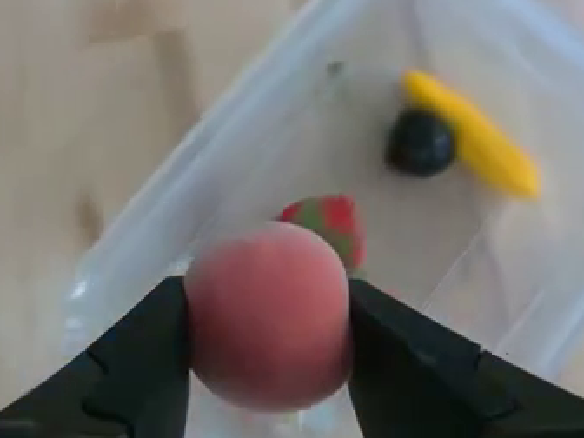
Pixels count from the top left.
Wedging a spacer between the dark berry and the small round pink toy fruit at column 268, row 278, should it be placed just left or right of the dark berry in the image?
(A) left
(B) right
A
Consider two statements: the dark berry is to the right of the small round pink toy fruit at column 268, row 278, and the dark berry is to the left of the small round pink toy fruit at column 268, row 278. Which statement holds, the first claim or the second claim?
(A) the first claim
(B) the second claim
A
